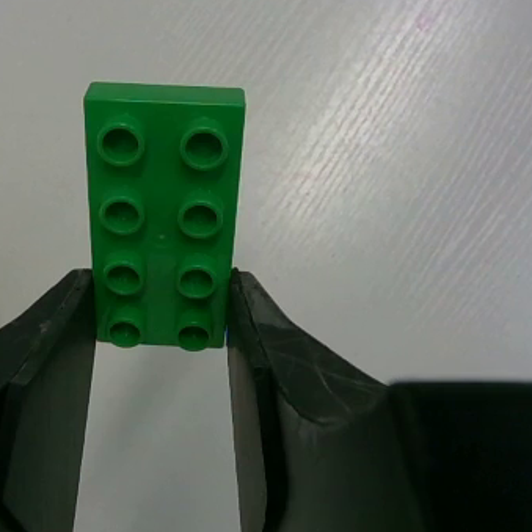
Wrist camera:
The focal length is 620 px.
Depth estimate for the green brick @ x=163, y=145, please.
12.0 cm

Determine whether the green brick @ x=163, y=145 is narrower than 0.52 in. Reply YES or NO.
NO

